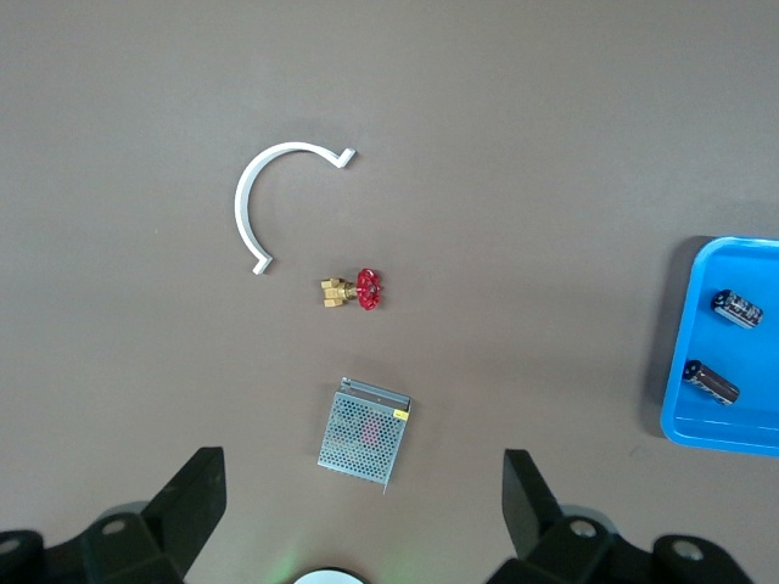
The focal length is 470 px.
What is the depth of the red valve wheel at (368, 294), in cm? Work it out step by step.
Physical span: about 5.0 cm
Edges: (368, 269), (368, 309)
Span in the image = 309 - 269 = 40 px
Depth = focal length * physical span / span in the image = 470 * 5.0 / 40 = 58.8 cm
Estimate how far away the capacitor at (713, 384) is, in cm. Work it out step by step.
Physical span: about 7.2 cm
Edges: (685, 366), (737, 399)
Span in the image = sqrt((737 - 685)^2 + (399 - 366)^2) = 62 px
Depth = focal length * physical span / span in the image = 470 * 7.2 / 62 = 54.6 cm
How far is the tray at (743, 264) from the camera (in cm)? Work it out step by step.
Physical span: about 26.6 cm
Edges: (719, 237), (719, 449)
Span in the image = 449 - 237 = 212 px
Depth = focal length * physical span / span in the image = 470 * 26.6 / 212 = 59.0 cm
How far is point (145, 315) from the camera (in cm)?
65.9
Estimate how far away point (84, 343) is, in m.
0.676
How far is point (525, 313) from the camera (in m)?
0.607
